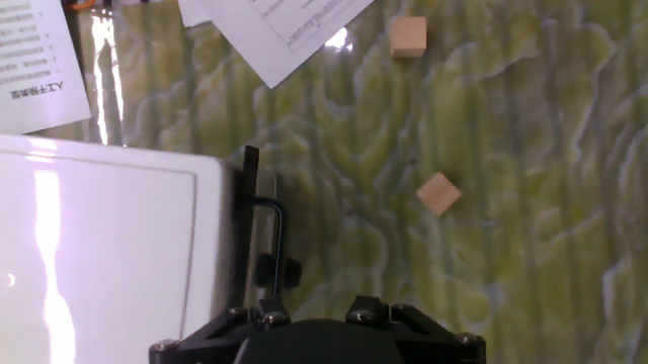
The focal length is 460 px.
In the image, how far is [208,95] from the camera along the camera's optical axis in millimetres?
466

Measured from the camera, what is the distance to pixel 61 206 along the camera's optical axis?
26.3 cm

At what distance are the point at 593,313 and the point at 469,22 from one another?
0.31m

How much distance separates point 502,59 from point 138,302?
0.39m

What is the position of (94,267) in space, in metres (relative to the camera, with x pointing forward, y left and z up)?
(0.261, 0.132, -0.051)

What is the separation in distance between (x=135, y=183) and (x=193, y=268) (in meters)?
0.06

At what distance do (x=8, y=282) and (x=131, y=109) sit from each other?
24.4 cm

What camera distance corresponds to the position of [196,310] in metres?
0.26

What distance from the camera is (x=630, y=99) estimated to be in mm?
447

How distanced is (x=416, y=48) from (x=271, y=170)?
0.600 ft

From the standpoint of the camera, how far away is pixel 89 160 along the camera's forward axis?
263 millimetres

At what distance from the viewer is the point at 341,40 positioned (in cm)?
46.1

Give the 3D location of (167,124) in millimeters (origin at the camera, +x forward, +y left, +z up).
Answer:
(467, 163, 54)

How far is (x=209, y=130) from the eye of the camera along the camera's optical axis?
465 mm

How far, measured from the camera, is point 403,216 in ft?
1.49

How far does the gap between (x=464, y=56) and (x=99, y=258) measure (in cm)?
36.9

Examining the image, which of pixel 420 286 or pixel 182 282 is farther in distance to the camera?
pixel 420 286

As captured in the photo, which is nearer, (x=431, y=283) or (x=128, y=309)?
(x=128, y=309)

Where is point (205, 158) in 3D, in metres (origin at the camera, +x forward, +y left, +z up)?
(0.262, 0.070, 0.011)

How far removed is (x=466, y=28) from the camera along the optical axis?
456 mm
